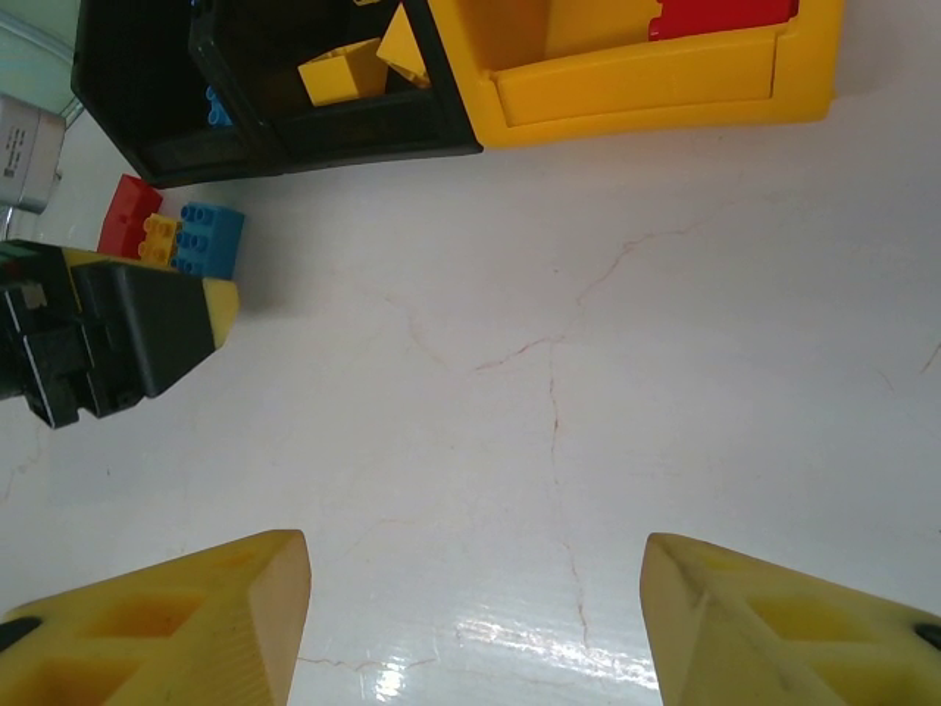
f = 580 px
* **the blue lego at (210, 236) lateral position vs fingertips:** 15.6 cm to the left
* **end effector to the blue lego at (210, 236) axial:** 26.5 cm
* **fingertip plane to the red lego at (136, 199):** 32.6 cm
